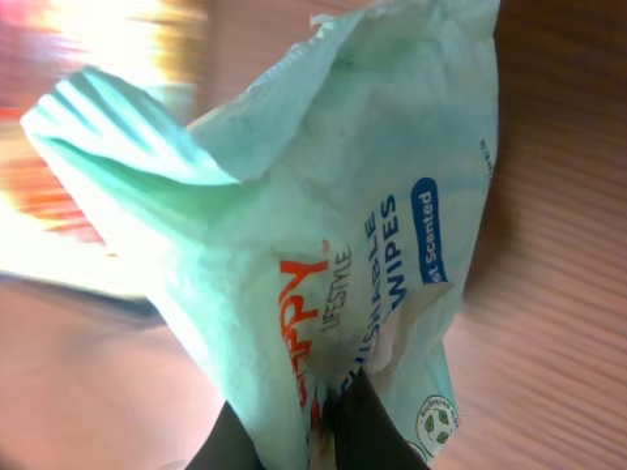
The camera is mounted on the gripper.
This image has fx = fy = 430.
how far is it point (621,221) to point (512,244)
[m]
Answer:
0.029 m
Taking point (621,221) as the reference, how far behind it is point (504,372) in depth (m)?
Answer:
0.026 m
What depth would a depth sensor at the camera report for point (512,244) (m)?
Answer:
0.140 m
From this vantage point, how far off is point (547,33) (m)?
Answer:
0.120 m
